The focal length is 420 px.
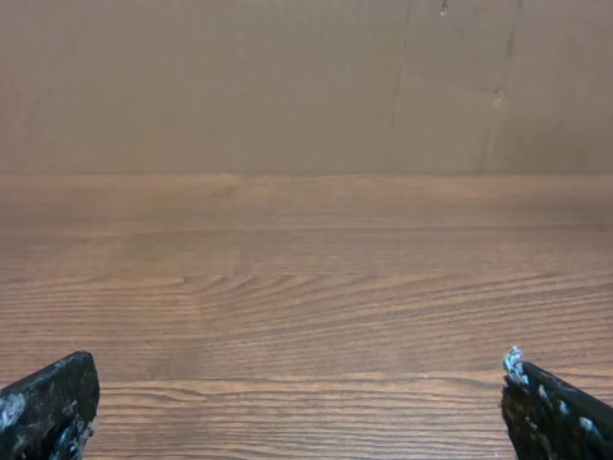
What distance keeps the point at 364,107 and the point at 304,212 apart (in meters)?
0.185

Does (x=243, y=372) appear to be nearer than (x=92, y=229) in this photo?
Yes

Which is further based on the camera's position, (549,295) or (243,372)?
(549,295)

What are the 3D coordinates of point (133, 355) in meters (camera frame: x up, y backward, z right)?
(-0.095, -0.313, -0.131)

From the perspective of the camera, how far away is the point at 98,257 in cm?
42.4

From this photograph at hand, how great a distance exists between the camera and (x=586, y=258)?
437 millimetres

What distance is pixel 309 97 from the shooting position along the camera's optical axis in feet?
1.882

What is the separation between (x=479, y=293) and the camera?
0.383 metres

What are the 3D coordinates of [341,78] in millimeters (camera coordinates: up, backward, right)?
(205, -563, 47)

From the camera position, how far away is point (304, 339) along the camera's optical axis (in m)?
0.330

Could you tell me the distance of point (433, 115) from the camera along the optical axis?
0.592 metres

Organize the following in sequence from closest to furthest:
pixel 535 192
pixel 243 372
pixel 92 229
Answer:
pixel 243 372 → pixel 92 229 → pixel 535 192

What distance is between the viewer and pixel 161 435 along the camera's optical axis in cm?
25.8

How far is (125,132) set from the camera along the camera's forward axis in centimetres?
58.6

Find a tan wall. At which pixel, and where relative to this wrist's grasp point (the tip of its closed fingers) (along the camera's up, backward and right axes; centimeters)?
[281,77], offset (23.9, -46.4, -3.3)

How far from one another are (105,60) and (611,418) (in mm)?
621

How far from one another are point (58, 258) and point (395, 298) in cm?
33.9

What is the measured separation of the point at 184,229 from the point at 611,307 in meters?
0.432
